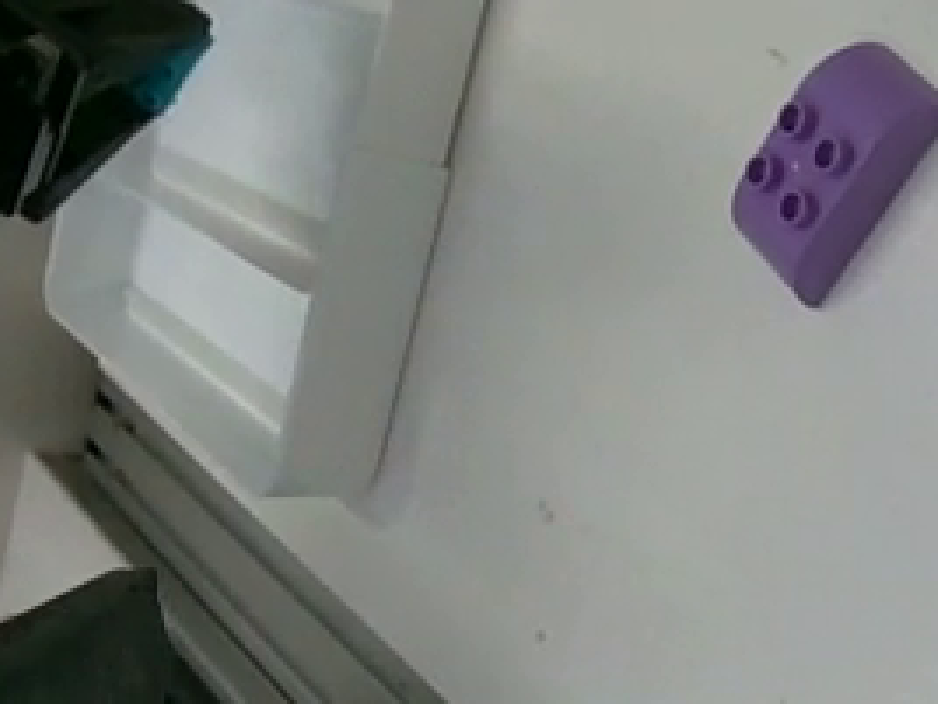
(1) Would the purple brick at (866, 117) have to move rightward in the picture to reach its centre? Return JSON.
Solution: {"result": "no"}
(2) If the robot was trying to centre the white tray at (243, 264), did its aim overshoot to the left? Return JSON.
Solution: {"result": "no"}
